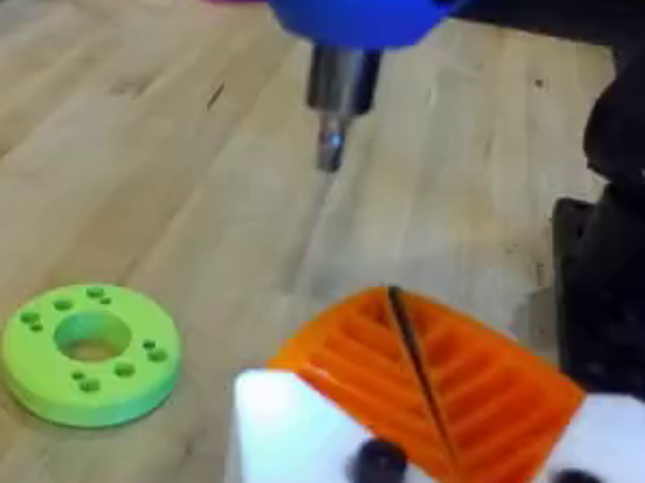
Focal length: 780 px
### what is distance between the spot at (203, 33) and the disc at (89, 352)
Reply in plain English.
~48.8 cm

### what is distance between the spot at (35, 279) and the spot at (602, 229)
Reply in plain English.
~31.9 cm

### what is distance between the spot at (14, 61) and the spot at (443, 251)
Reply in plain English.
~40.9 cm

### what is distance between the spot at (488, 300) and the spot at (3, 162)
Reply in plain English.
~33.7 cm

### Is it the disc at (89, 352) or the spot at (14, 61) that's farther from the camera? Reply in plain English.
The spot at (14, 61) lies farther out.

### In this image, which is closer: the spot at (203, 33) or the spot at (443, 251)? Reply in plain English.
The spot at (443, 251) sits closer.

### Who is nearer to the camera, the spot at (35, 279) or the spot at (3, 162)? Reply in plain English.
The spot at (35, 279) sits closer.

